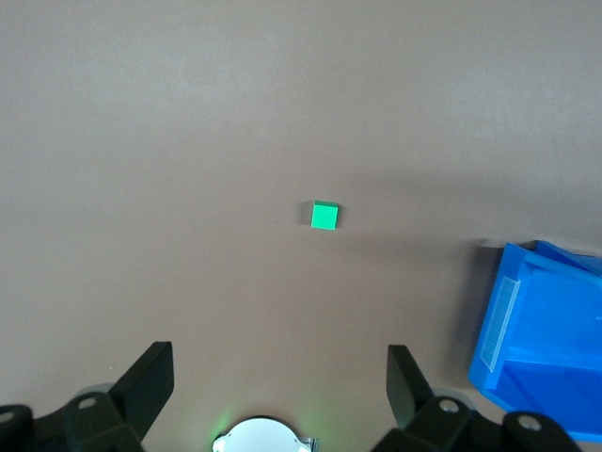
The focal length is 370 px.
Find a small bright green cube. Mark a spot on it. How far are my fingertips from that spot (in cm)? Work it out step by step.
Where the fingertips would meet: pixel (281, 368), depth ~ 16.4 cm
Small bright green cube: pixel (324, 211), depth ~ 53.8 cm
Forward = object depth - fingertip depth = 53.8 - 16.4 = 37.4 cm
Right of the fingertips ~ 4.1 cm
Down from the fingertips ~ -9.0 cm
Total distance = sqrt(forward**2 + right**2 + down**2) = sqrt(37.4**2 + 4.1**2 + (-9.0)**2) = 38.7 cm
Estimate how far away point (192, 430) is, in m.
0.678
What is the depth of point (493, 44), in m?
0.487
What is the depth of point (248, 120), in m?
0.518
